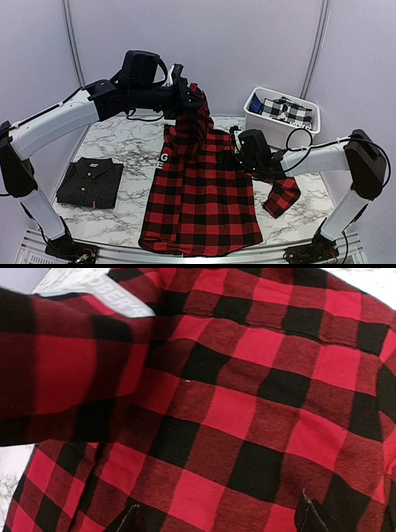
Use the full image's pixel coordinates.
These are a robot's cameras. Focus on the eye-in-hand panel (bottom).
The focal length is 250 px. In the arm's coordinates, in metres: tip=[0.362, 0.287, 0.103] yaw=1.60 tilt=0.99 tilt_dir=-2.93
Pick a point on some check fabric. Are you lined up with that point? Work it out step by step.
Check fabric: at (262, 400)
Spot straight below the gripper: (247, 518)
Gap right in the image ≈ 0.018 m
Gap up in the image ≈ 0.093 m
Image right, in the arm's axes = (cos(yaw), sin(yaw)) = (cos(1.60), sin(1.60)) = (-0.029, 1.000)
Image up, in the arm's axes = (-sin(yaw), cos(yaw)) = (-1.000, -0.029)
Move = gap right × image right + gap up × image up = 0.018 × (-0.029, 1.000) + 0.093 × (-1.000, -0.029) = (-0.094, 0.015) m
Goal = tip + move = (0.362, 0.287) + (-0.094, 0.015) = (0.268, 0.302) m
Distance to move = √((-0.094)² + 0.015²) = 0.095 m
Lined up (within 0.02 m)? 0.095 ≥ 0.02, so no
